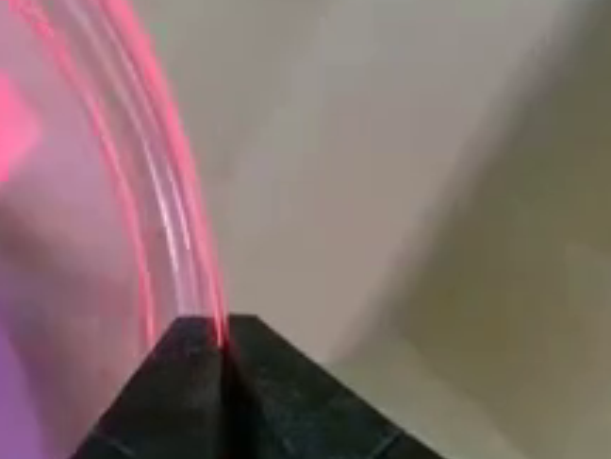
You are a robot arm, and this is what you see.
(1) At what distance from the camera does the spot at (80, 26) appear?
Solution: 117 mm.
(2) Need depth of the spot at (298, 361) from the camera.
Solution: 91 mm.
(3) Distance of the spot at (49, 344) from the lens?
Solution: 126 mm.
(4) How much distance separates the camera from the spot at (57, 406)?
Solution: 126 mm.
